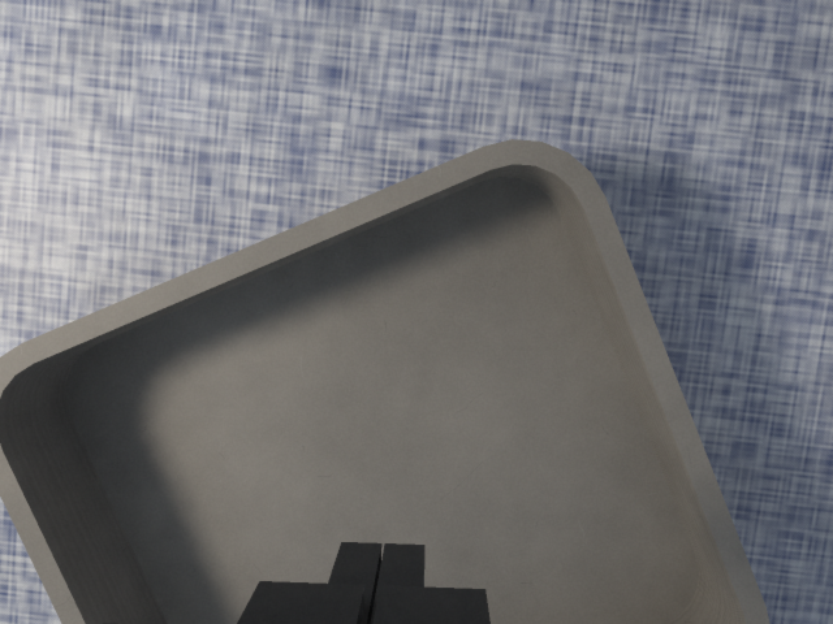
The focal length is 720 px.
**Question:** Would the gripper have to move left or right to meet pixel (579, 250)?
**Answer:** right

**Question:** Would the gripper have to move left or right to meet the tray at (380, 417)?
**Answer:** left

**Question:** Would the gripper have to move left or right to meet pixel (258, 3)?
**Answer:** left

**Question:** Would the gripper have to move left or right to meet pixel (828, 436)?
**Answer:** right

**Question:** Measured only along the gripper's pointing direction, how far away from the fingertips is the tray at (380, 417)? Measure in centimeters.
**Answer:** 12.5

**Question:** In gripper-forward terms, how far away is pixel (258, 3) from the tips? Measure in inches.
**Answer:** 5.0

